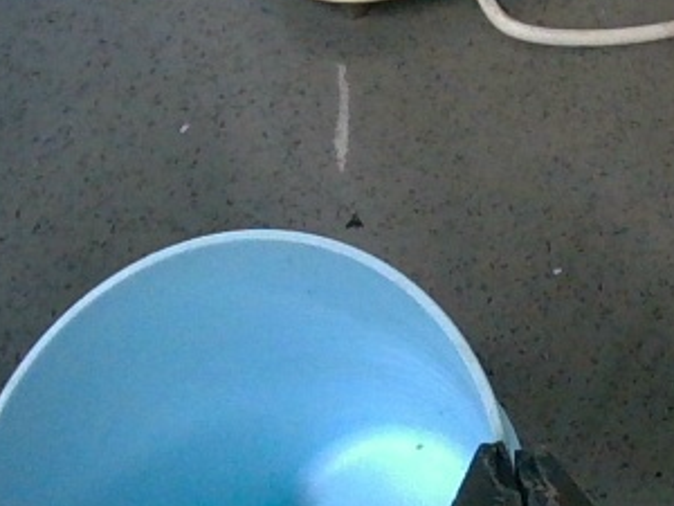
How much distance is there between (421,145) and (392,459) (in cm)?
19.3

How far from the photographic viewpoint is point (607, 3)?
390 mm

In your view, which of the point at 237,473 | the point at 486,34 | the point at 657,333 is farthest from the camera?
the point at 486,34

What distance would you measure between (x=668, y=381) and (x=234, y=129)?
0.195 metres

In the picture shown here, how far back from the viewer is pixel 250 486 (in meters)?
0.174

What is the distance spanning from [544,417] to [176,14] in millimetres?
239

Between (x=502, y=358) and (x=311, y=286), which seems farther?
(x=502, y=358)

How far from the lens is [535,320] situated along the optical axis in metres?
0.317

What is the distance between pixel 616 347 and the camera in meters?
0.309

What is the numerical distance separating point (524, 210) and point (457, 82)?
0.222ft

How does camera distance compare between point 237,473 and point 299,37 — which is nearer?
point 237,473

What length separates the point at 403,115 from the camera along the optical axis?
36.6 cm

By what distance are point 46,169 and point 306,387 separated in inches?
9.19

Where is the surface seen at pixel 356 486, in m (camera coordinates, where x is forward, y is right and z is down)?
(0.188, 0.004, 0.049)

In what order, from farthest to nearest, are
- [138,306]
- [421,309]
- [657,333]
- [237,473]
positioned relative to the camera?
1. [657,333]
2. [237,473]
3. [138,306]
4. [421,309]

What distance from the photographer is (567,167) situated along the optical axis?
348 mm

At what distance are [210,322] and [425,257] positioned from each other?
197mm

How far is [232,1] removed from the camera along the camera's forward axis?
40.5 cm

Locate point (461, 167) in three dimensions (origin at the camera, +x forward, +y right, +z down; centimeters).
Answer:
(35.1, 5.0, -3.4)

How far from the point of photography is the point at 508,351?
31.2 centimetres

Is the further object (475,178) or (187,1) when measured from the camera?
(187,1)

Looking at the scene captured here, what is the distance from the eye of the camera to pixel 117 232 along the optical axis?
348 mm

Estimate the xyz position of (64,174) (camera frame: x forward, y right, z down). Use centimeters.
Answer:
(36.5, -10.8, -3.1)
